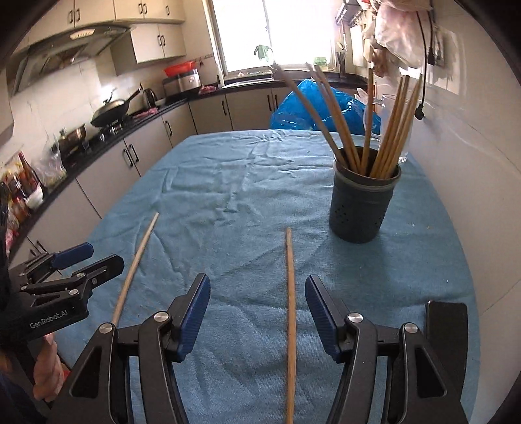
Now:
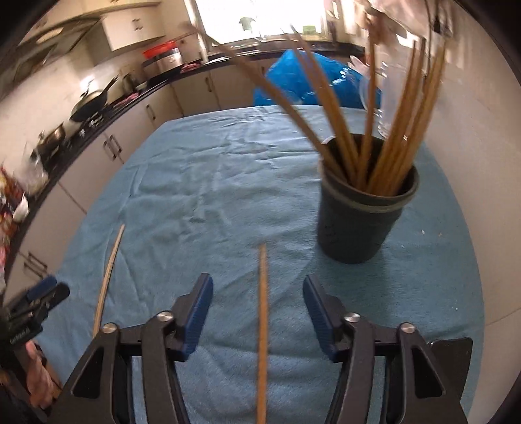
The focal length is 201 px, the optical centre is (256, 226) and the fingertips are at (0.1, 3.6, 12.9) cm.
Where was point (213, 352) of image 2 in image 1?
[246, 309]
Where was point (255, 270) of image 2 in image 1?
[282, 245]
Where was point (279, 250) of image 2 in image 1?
[300, 233]
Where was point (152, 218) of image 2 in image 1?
[187, 208]
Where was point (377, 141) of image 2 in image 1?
[374, 151]
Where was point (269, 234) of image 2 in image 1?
[292, 222]
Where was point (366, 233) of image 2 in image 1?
[368, 211]
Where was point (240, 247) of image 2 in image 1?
[269, 230]
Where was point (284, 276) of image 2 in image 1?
[305, 250]
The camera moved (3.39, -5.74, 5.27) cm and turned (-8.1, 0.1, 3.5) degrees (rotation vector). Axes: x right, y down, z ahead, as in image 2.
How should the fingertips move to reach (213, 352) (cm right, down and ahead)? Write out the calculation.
In image 1: (246, 309)
Lens distortion: too large to triangulate
Depth ≈ 15.6 cm
Right of the camera ≈ -4.0 cm
Down from the camera ≈ 11.7 cm
From the fingertips = (right, down, depth) - fingertips = (-4.0, 11.7, 15.6) - (0.1, 3.6, 12.9) = (-4.1, 8.1, 2.7) cm
Would the fingertips close on that exact spot? no
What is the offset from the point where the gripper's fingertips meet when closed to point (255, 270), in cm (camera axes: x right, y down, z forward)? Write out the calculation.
In image 1: (282, 245)
Lens distortion: small
With the camera's turn undone = (282, 245) rotated by (8.1, -0.1, -3.5) degrees = (282, 215)
Parallax in y = 215 - 270 = -55 px
Pixels from centre = 215 - 226 = -11 px
Depth = (focal length · move down - pixels from centre · move ahead) / parallax = (201 · (-5.74) - (-11) · 5.27) / (-55) = (-1153.74 - (-57.97)) / (-55) = -1095.77 / (-55) = 19.9 cm
Right of the camera = (x - centre x) · depth / focal length = (255 - 256) · 19.9 / 201 = -0.1 cm
Down from the camera = (y - centre y) · depth / focal length = (270 - 226) · 19.9 / 201 = 4.4 cm
From the fingertips = (right, down, depth) - fingertips = (-0.1, 4.4, 19.9) - (0.1, 3.6, 12.9) = (-0.2, 0.8, 7.0) cm
Would the fingertips close on that exact spot? no
